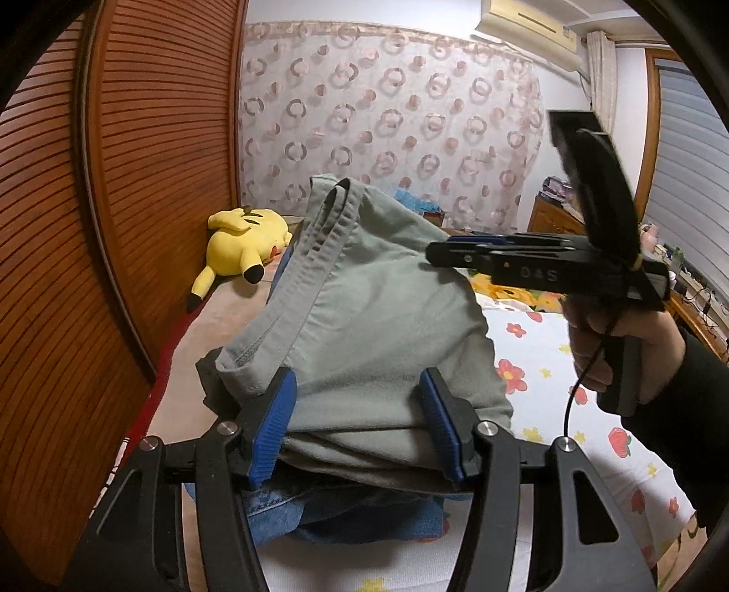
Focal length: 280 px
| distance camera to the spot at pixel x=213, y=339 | 23 inches |
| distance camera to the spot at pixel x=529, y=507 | 7 inches |
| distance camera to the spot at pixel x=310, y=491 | 4 inches |
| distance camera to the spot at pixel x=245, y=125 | 62 inches |
